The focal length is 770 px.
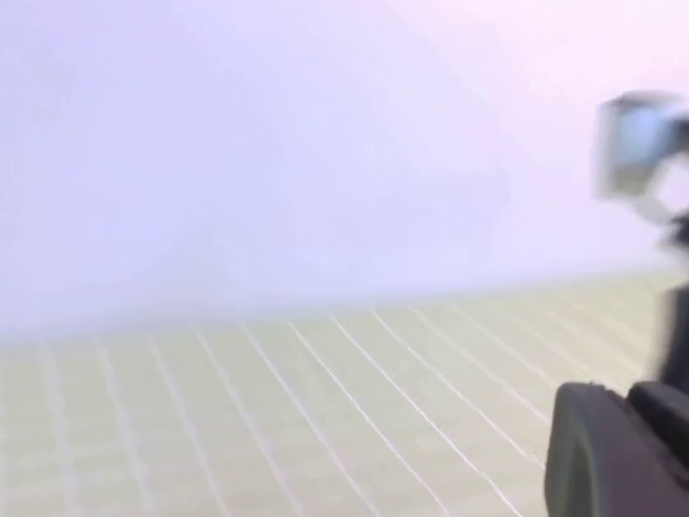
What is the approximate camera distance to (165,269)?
75.8 cm

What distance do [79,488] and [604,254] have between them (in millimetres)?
656

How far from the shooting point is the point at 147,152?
2.318 ft

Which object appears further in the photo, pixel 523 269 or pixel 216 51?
pixel 523 269

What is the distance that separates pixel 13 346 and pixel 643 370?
23.60 inches

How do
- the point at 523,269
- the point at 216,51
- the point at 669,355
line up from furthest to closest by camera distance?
the point at 523,269
the point at 216,51
the point at 669,355

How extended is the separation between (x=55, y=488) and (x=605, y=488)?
54.1 centimetres

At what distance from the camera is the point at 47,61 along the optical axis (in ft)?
2.122

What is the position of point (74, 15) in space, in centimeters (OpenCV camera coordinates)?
(-22.3, -20.0, 64.0)

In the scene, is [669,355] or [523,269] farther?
[523,269]

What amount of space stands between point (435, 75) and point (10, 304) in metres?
0.467

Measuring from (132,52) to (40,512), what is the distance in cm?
38.1

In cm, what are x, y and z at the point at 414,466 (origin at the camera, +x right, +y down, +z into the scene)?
(5.3, 15.8, 58.2)

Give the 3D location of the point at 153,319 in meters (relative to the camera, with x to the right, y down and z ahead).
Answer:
(-0.193, 0.062, 0.774)

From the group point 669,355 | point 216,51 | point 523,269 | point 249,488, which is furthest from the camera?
point 523,269

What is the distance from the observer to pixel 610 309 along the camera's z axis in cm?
85.9

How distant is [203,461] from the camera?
1.911ft

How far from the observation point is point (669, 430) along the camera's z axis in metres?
0.096

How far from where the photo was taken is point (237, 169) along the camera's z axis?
74.3 cm

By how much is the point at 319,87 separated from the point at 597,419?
2.197 ft

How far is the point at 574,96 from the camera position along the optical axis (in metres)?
0.841

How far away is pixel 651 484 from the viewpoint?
0.272ft

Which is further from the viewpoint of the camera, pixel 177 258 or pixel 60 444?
pixel 177 258
